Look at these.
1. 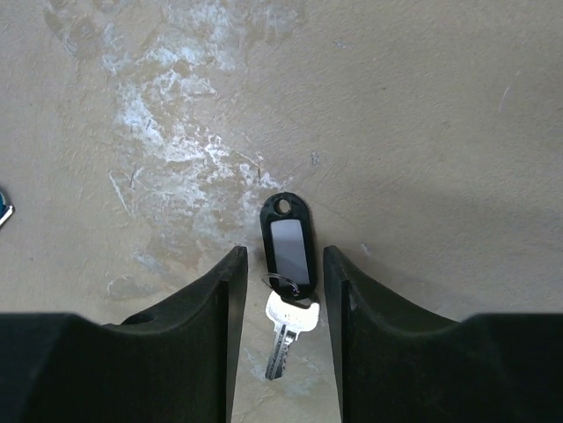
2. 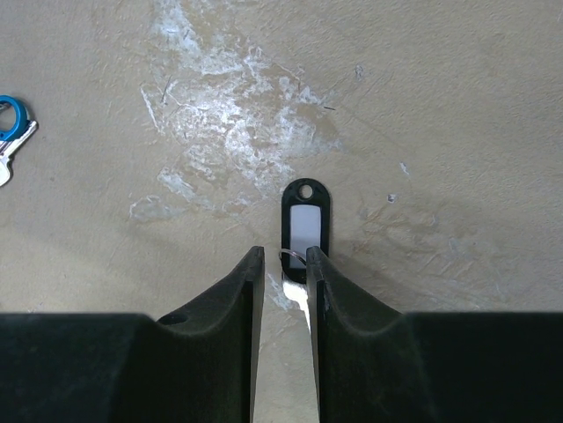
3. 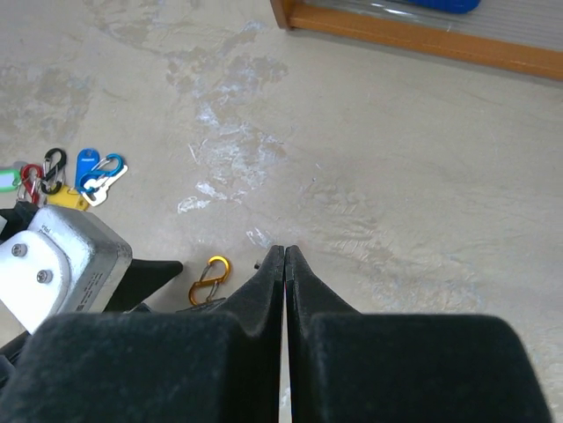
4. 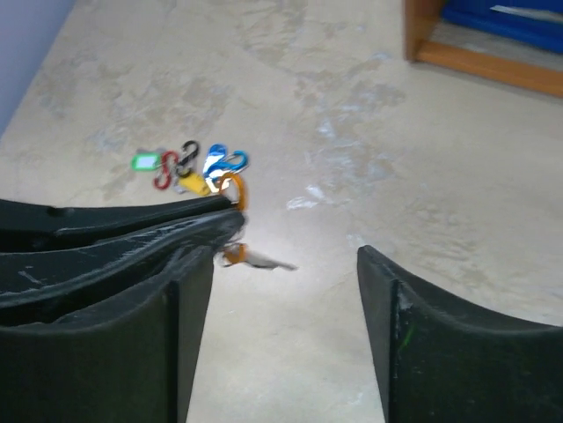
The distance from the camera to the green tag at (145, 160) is 45.4 centimetres.
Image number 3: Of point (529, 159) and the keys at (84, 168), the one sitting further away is the keys at (84, 168).
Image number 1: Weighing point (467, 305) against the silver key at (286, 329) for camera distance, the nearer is point (467, 305).
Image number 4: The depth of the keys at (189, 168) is 42.3 centimetres.
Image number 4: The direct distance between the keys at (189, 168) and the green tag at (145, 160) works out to 7.5 centimetres.
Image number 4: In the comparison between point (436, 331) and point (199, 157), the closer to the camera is point (436, 331).
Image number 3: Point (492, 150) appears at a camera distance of 28.6 centimetres.
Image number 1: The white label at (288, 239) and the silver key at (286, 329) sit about 4.5 centimetres from each other.
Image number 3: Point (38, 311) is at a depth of 13.7 centimetres.
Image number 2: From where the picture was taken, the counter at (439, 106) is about 13.7 centimetres away.
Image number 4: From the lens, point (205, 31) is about 48.0 centimetres away.
